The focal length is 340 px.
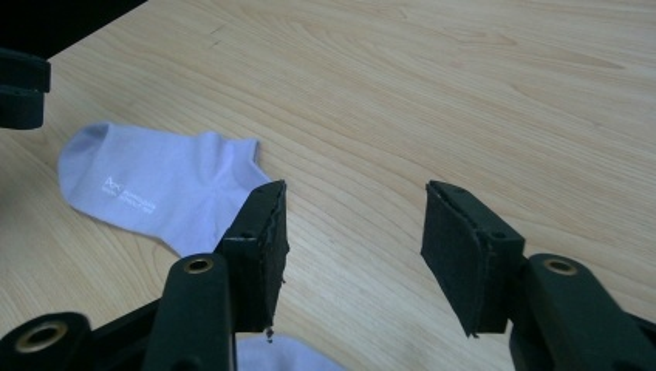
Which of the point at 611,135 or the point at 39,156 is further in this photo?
the point at 39,156

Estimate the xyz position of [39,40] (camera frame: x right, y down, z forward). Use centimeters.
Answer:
(-35.9, -18.0, 41.7)

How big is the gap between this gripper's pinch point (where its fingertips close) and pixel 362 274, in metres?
0.074

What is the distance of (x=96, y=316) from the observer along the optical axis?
7.18 inches

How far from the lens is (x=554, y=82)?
0.765ft

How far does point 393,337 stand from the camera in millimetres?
155

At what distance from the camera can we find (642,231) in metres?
0.166

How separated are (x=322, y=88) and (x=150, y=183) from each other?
5.66 inches

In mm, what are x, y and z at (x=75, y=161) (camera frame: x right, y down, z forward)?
(-190, -18, 252)

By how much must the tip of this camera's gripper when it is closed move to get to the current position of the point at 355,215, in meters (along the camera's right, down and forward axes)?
(0.007, 0.011, 0.083)

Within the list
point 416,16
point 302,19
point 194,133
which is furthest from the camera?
point 302,19

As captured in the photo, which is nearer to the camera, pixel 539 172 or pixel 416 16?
pixel 539 172

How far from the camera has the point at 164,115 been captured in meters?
0.277

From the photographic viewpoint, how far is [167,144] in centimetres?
25.2

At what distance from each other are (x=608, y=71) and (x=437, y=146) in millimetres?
137

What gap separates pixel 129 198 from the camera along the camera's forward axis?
223 mm

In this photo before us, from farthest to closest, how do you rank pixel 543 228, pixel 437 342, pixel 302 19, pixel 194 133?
1. pixel 302 19
2. pixel 194 133
3. pixel 543 228
4. pixel 437 342

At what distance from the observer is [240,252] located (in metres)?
0.072

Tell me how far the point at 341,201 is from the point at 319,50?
16.2 cm

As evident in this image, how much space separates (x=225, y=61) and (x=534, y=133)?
0.260 m

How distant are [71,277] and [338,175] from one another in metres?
0.171

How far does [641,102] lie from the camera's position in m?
0.212

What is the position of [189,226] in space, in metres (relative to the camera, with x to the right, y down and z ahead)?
(-0.082, 0.025, 0.199)

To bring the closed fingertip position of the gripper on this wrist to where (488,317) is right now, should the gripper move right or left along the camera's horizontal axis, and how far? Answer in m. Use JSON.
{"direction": "right", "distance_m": 0.027}

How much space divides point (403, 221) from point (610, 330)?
0.452ft

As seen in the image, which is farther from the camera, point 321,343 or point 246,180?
point 246,180

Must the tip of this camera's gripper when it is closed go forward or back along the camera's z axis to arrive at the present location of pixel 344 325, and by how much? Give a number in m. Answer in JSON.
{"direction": "forward", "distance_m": 0.049}
